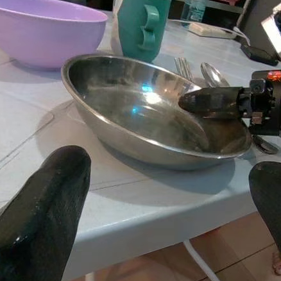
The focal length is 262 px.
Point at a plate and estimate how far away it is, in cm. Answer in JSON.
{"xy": [141, 111], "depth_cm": 26.2}
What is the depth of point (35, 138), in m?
0.20
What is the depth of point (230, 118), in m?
0.24
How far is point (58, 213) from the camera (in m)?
0.07
